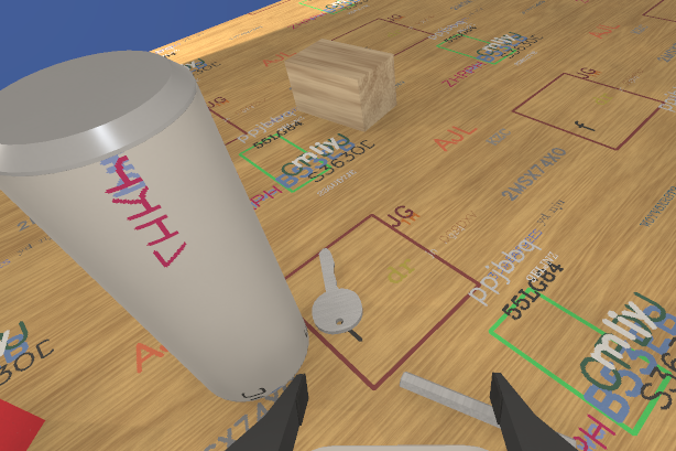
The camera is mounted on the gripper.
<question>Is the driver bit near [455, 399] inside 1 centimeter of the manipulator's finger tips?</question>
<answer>No.</answer>
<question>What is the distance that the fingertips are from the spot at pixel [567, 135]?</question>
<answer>23.1 centimeters.</answer>
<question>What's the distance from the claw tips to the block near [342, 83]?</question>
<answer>22.8 centimeters.</answer>
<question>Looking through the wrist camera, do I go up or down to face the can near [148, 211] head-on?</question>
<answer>Up.</answer>
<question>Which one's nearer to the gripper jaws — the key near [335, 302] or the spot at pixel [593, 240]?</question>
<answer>The key near [335, 302].</answer>
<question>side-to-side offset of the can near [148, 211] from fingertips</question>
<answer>Left by 6.2 centimeters.</answer>
